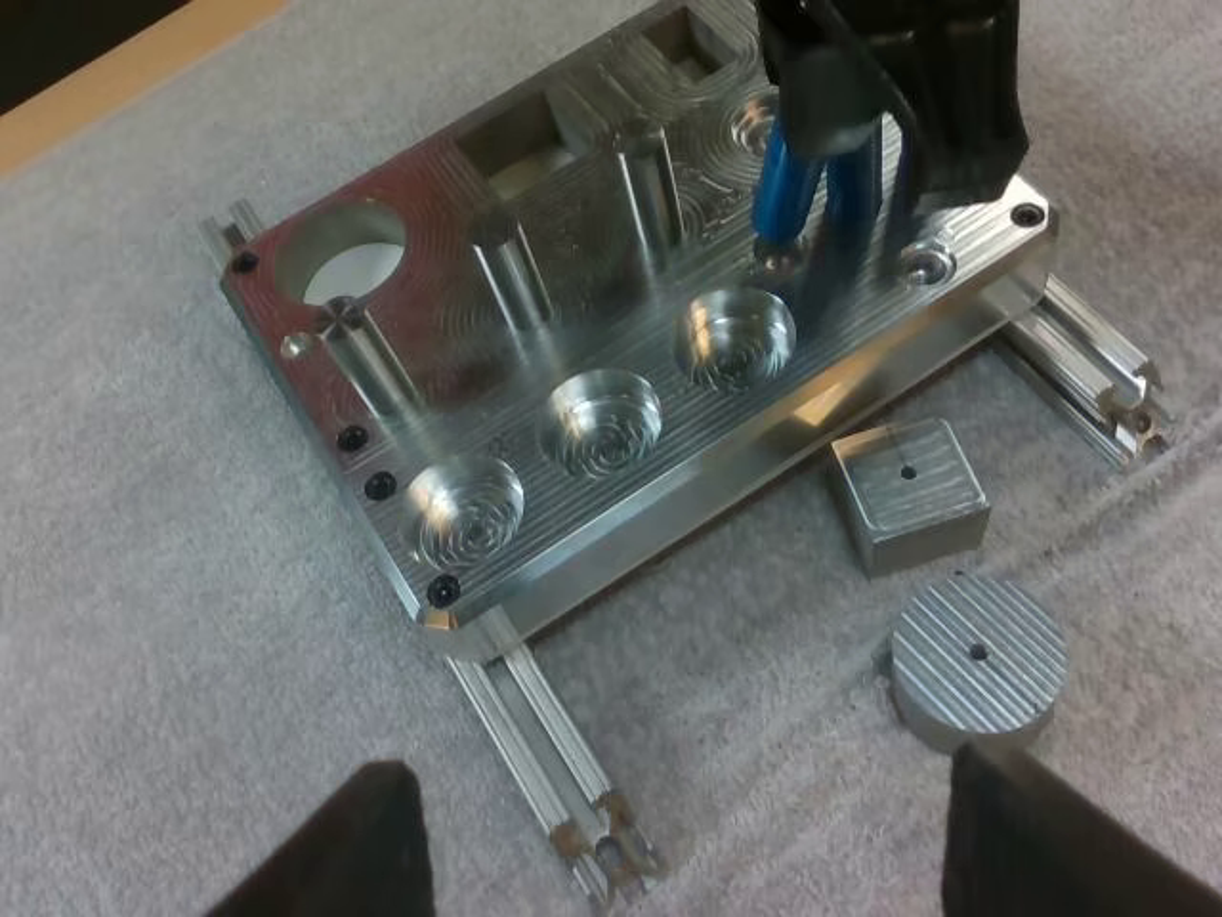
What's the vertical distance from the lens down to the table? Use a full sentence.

The lens's height over the table is 14.4 inches.

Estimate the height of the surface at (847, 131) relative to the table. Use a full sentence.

Measured up from the table, the surface at (847, 131) is at 5.8 inches.

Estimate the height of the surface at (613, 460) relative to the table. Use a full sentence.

Relative to the table, the height of the surface at (613, 460) is 2.1 inches.

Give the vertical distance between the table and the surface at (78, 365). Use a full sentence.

Relative to the table, the height of the surface at (78, 365) is 0.0 inches.

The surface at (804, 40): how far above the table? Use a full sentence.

The surface at (804, 40) is 7.0 inches above the table.

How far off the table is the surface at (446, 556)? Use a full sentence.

Measured up from the table, the surface at (446, 556) is at 2.1 inches.

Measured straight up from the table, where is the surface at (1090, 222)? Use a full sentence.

Relative to the table, the height of the surface at (1090, 222) is 0.0 inches.

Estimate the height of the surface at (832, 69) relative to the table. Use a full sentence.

Relative to the table, the height of the surface at (832, 69) is 6.8 inches.

